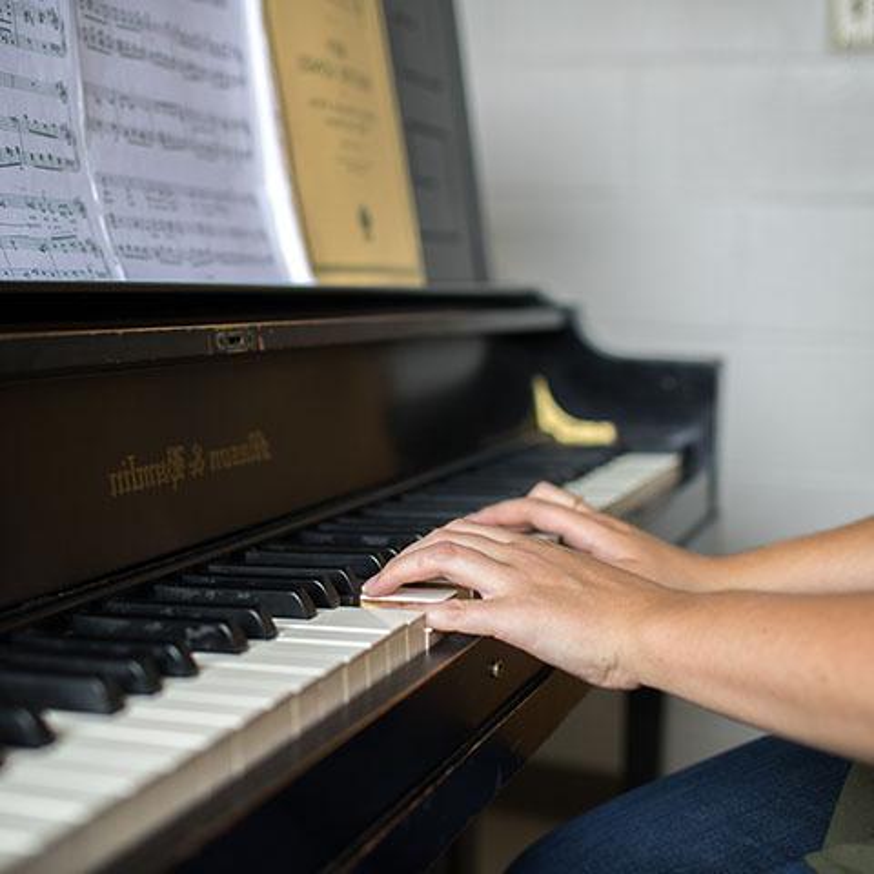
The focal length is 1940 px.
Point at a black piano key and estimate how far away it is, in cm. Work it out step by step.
Position in the image: (101, 647)
Edges: (11, 636), (195, 663)
Apparent size = sqrt((195 - 11)**2 + (663 - 636)**2) = 186 px
Actual size ~ 8.3 cm
Depth = focal length * actual size / apparent size = 1940 * 8.3 / 186 = 86.6 cm
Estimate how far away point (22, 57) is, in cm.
108.4
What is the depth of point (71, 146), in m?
1.116
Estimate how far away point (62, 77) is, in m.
1.114
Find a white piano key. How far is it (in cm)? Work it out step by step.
Position in the image: (137, 731)
Edges: (53, 721), (215, 738)
Apparent size = sqrt((215 - 53)**2 + (738 - 721)**2) = 163 px
Actual size ~ 6.7 cm
Depth = focal length * actual size / apparent size = 1940 * 6.7 / 163 = 79.7 cm
